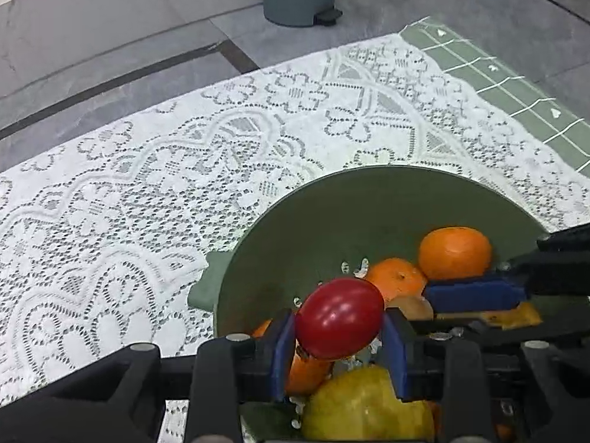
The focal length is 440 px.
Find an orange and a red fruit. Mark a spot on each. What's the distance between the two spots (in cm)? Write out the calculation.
Orange: pixel (451, 253), depth ≈ 25.1 cm
Red fruit: pixel (342, 314), depth ≈ 14.6 cm
Difference in the image plane ≈ 6.4 cm
Depth difference = 25.1 − 14.6 = 10.5 cm
Distance = √(difference in the image plane² + depth difference²) = √(6.4² + 10.5²) = 12.3 cm
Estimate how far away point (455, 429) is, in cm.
6.5
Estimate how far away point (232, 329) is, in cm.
20.4
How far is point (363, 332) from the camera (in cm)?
14.6
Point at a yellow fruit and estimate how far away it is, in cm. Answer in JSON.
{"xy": [359, 404], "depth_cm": 19.5}
